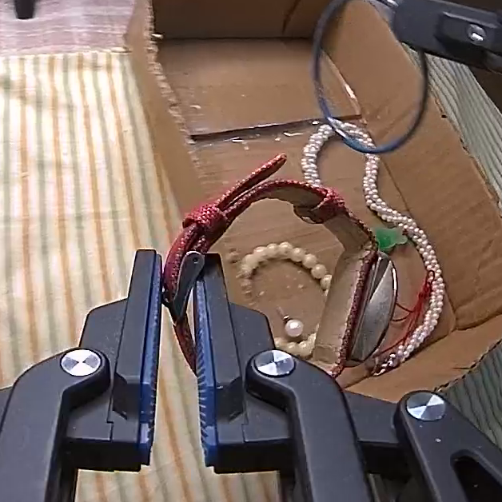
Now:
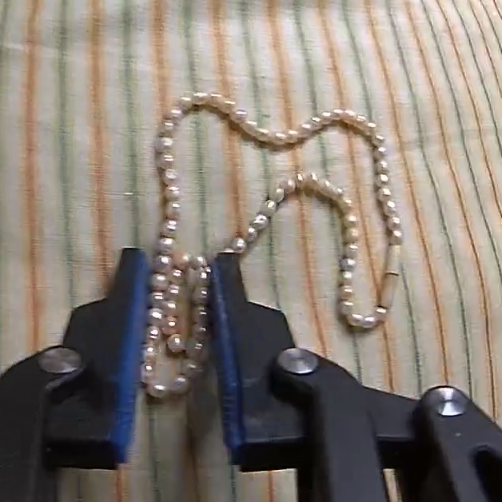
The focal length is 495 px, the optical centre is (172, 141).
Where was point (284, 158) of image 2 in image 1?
out of view
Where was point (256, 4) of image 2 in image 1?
out of view
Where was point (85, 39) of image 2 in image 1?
out of view
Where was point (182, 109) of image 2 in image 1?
out of view
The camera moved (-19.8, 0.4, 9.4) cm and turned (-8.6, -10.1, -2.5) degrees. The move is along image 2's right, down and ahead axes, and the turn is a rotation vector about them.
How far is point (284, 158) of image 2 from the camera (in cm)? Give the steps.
In image 1: out of view, so can't triangulate
Estimated depth ≈ 13.7 cm
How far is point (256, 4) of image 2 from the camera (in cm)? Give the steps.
In image 1: out of view, so can't triangulate
Estimated depth ≈ 15.7 cm
